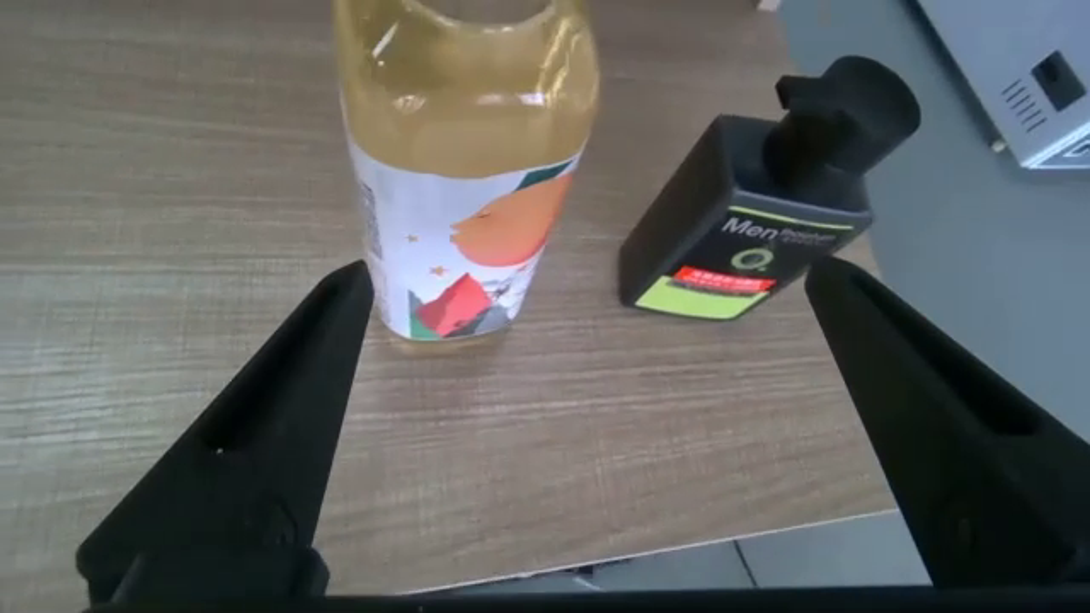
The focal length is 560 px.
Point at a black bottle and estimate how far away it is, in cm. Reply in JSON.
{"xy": [748, 213], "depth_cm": 19.7}
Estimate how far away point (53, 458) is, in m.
0.194
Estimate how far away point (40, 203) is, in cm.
22.9
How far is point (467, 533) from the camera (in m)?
0.220
